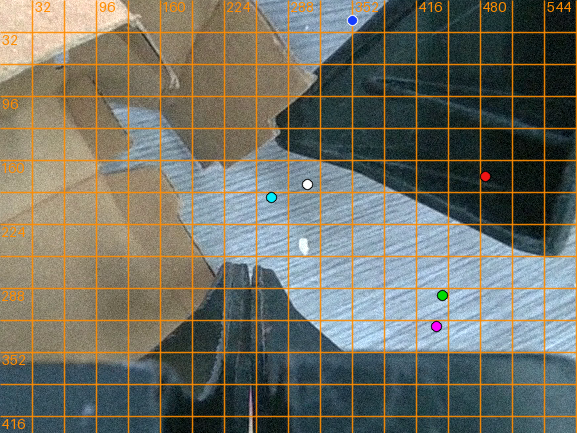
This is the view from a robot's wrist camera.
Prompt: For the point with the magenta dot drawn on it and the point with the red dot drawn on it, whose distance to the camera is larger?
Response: The point with the magenta dot drawn on it.

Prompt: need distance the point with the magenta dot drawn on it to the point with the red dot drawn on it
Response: About 9.7 cm.

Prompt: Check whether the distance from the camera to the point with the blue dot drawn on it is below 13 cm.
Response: No.

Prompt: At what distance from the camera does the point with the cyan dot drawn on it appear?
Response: About 18.2 cm.

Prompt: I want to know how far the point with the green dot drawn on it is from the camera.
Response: About 20.5 cm.

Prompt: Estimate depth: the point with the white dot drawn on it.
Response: About 18.9 cm.

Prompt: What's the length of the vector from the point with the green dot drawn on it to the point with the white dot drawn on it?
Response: About 7.0 cm.

